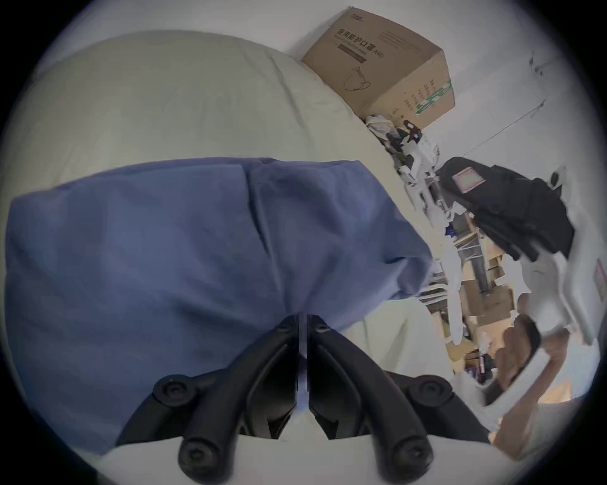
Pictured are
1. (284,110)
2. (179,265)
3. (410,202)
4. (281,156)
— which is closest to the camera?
(179,265)

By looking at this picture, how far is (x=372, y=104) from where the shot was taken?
1.736 feet

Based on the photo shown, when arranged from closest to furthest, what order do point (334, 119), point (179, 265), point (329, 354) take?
point (329, 354), point (179, 265), point (334, 119)

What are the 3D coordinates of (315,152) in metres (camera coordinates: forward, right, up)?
(0.245, 0.018, 0.135)

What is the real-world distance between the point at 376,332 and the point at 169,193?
0.254m

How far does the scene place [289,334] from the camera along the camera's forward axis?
0.082 meters

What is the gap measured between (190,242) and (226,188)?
55mm

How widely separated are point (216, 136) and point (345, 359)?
0.688ft

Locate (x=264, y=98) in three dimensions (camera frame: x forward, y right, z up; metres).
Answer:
(0.233, -0.066, 0.243)

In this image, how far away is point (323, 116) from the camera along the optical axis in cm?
34.0

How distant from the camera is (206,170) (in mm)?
130

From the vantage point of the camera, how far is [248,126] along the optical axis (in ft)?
0.603

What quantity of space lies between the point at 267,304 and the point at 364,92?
81.0 centimetres

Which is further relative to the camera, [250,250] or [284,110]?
[284,110]

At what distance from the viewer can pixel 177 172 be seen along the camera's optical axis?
0.114 meters

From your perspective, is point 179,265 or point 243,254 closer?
point 179,265

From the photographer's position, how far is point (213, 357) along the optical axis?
3.53 inches

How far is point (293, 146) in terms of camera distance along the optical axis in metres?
0.218

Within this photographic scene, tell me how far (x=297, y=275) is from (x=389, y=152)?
0.684 m

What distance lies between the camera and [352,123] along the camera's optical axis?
46.2 cm

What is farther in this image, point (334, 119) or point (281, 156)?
point (334, 119)

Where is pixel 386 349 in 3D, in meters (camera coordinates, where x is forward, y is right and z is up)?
(0.195, 0.109, -0.141)

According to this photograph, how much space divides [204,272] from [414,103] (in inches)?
37.81
